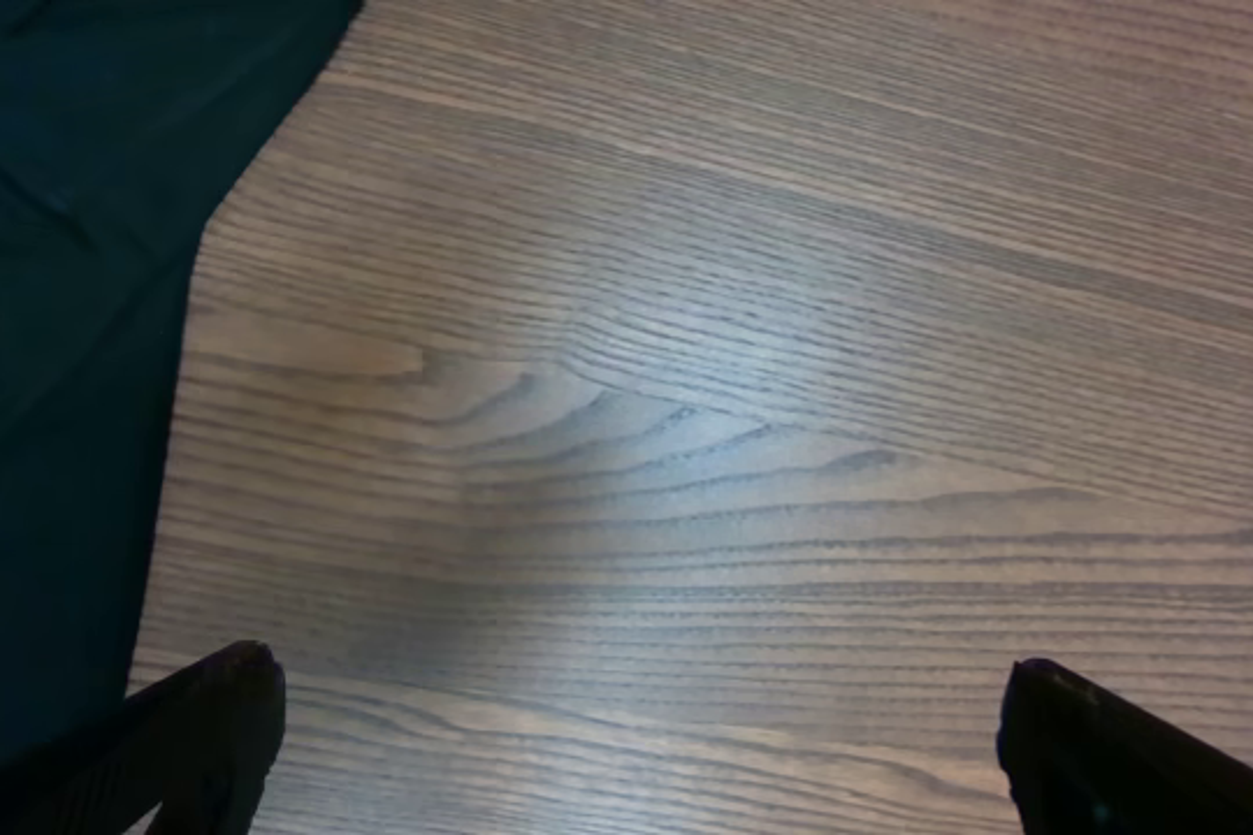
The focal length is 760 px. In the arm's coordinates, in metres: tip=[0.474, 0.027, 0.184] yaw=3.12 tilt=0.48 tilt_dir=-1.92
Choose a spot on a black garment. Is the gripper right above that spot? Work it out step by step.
Black garment: at (96, 107)
Going straight down, the gripper lands at: (559, 504)
Gap right in the image ~ -0.155 m
Gap up in the image ~ 0.133 m
Image right, in the arm's axes = (cos(yaw), sin(yaw)) = (cos(3.12), sin(3.12)) = (-1.000, 0.022)
Image up, in the arm's axes = (-sin(yaw), cos(yaw)) = (-0.022, -1.000)
Move = gap right * image right + gap up * image up = -0.155 * (-1.000, 0.022) + 0.133 * (-0.022, -1.000) = (0.152, -0.136) m
Goal = tip + move = (0.474, 0.027) + (0.152, -0.136) = (0.626, -0.109) m
Distance to move = sqrt(0.152**2 + (-0.136)**2) = 0.204 m
Lined up (within 0.02 m)? 0.204 >= 0.02, so no
